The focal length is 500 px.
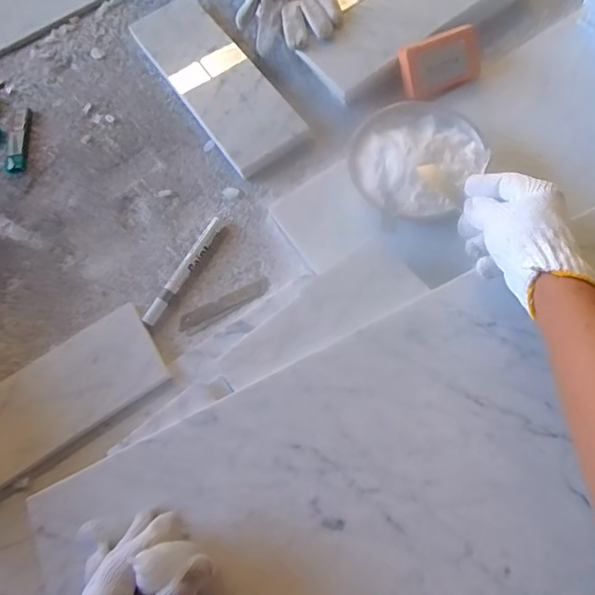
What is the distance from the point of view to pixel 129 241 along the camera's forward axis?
0.606 m

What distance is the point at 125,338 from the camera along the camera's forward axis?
1.768 ft

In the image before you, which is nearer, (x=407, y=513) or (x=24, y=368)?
(x=407, y=513)

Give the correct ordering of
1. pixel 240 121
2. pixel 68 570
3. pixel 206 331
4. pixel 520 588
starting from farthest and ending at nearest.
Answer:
pixel 240 121
pixel 206 331
pixel 68 570
pixel 520 588

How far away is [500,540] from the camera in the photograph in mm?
395

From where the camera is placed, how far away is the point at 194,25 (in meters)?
0.665

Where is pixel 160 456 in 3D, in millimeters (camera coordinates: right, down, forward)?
(-117, 136, 443)

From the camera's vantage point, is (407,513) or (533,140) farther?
(533,140)

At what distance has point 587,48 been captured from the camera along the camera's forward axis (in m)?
0.603

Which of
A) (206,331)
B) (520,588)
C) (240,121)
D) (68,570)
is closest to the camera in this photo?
(520,588)

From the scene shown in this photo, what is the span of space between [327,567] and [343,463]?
7.7 centimetres

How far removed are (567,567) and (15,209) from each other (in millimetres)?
691

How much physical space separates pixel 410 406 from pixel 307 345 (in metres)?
0.107

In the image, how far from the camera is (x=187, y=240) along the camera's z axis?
59.1 centimetres

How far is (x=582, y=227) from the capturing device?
18.18 inches

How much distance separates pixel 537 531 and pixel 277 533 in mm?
205

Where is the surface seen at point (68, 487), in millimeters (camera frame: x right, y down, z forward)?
(-198, 163, 451)

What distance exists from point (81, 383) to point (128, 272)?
0.134m

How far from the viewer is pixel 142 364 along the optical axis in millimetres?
524

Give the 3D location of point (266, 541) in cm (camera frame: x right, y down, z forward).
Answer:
(-2.4, 19.5, 41.4)

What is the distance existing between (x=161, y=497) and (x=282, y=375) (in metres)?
0.139

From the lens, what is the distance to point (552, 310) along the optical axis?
348mm

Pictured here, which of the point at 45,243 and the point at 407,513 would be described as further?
the point at 45,243
